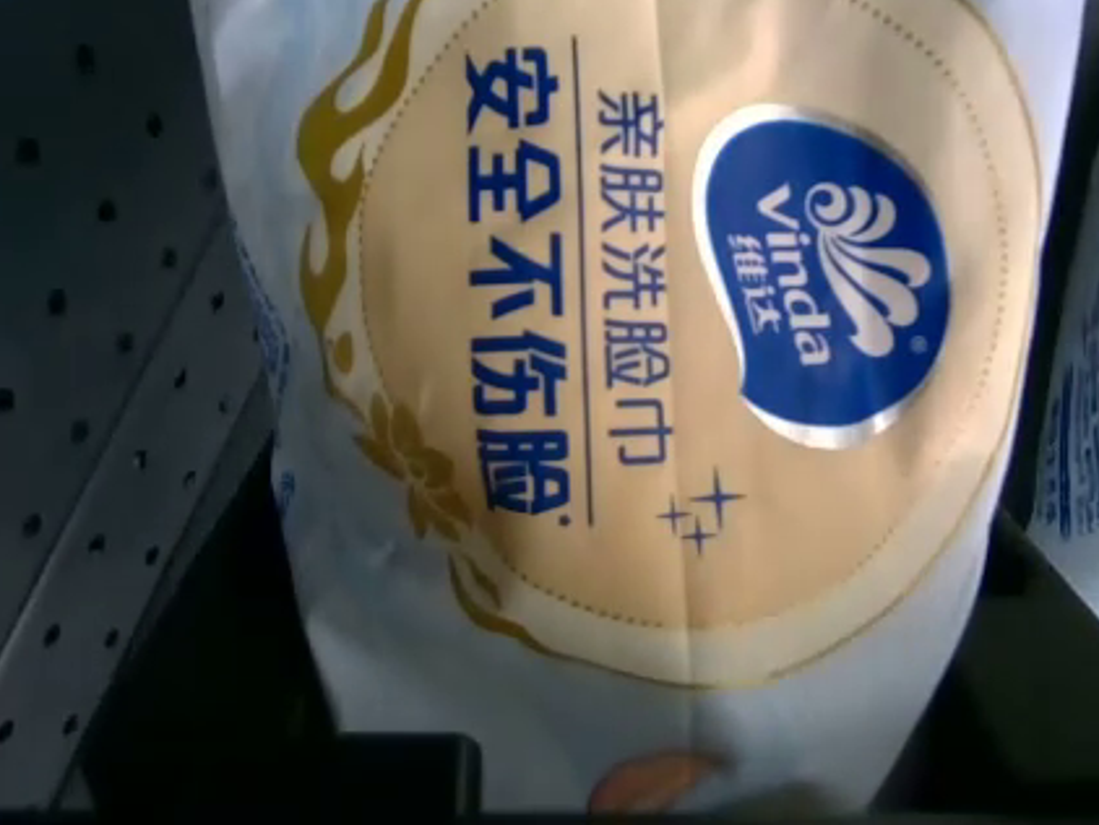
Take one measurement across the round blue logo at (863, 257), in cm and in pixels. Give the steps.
Real size ≈ 1.9 cm
Edge pixels: (719, 300), (942, 234)
Apparent size = √((942 − 719)² + (300 − 234)²) = 233 px
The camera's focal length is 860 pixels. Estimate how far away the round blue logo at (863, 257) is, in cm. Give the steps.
Distance from the camera = focal length × real size / apparent size = 860 × 1.9 / 233 = 7.0 cm
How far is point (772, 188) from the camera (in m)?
0.070
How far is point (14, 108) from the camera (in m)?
0.179
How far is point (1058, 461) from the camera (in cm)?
19.8
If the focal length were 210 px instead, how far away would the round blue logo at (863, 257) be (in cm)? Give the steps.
Distance from the camera = focal length × real size / apparent size = 210 × 1.9 / 233 = 1.7 cm
